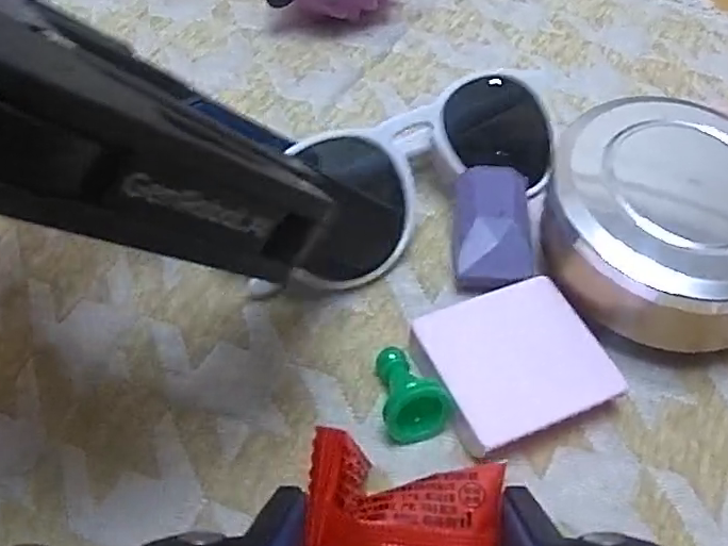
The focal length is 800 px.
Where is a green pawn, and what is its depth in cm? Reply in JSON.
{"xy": [408, 403], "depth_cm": 18.9}
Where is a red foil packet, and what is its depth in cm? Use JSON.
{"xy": [413, 520], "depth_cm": 14.0}
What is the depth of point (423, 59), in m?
0.301
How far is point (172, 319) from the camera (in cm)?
21.3
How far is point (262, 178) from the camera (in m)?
0.123
